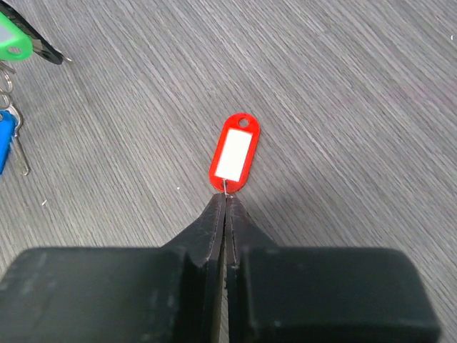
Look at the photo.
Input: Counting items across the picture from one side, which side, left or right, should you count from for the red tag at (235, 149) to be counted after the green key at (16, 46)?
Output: left
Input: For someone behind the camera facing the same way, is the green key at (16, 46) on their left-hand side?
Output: yes
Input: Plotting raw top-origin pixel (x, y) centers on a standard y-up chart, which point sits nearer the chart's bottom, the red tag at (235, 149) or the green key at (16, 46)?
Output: the green key
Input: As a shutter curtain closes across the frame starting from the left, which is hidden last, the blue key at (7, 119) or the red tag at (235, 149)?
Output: the red tag
